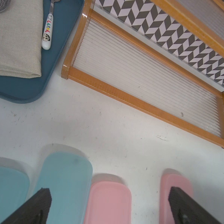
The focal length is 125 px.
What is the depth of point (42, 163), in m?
0.198
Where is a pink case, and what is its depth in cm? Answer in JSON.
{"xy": [109, 197], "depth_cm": 21.5}
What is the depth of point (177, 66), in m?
0.378
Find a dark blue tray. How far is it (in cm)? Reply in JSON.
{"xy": [10, 87], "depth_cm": 20.9}
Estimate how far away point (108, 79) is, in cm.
28.6
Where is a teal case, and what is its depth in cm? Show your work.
Location: (67, 174)
Opposite edges: (36, 183), (88, 194)
Span in pixels = sqrt((88 - 36)^2 + (194 - 183)^2) = 53 px
Actual span ≈ 8.1 cm
Distance = focal length * actual span / span in pixels = 125 * 8.1 / 53 = 19.1 cm
